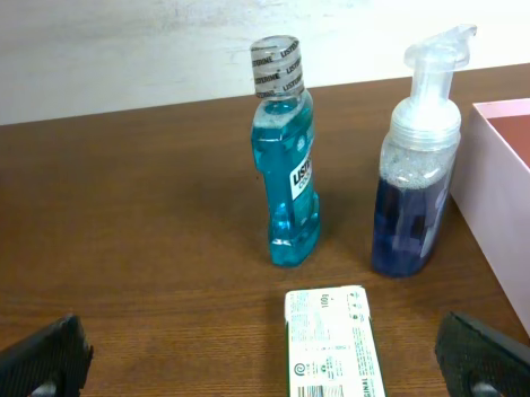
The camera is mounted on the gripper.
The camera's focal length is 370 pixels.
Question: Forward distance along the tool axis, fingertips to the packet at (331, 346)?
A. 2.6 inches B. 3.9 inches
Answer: B. 3.9 inches

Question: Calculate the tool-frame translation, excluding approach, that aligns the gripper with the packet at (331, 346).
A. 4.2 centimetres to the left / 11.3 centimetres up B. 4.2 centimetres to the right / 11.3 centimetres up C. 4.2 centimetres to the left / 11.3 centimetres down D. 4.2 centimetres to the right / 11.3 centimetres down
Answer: D. 4.2 centimetres to the right / 11.3 centimetres down

